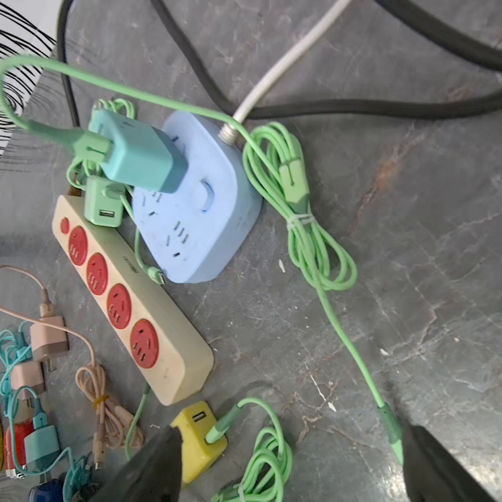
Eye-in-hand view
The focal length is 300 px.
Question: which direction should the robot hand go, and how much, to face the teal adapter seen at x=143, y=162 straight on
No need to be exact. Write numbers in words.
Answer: Ninety-one millimetres to the left, sixty millimetres up.

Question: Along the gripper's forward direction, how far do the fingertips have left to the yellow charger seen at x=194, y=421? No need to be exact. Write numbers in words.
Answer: Ninety-five millimetres.

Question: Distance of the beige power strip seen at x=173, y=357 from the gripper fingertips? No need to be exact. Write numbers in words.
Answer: One hundred fifty-nine millimetres.

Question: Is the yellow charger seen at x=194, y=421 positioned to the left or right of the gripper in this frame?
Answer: Left.

